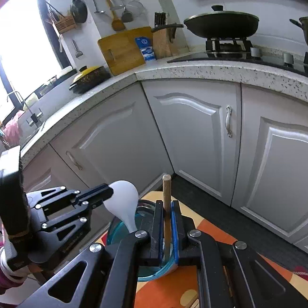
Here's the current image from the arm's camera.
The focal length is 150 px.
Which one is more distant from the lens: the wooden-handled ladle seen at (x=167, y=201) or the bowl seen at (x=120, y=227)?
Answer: The bowl is farther.
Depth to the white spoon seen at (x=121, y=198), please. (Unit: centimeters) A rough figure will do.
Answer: Roughly 21 cm.
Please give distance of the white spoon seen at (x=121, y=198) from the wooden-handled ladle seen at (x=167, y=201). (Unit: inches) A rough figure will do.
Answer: I'd say 5 in.
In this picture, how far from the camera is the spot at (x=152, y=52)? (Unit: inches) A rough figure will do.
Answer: I'd say 31 in.
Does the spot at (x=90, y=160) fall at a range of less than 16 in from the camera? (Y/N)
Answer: N
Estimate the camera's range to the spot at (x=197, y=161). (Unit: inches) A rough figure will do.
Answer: The spot at (x=197, y=161) sits about 27 in away.
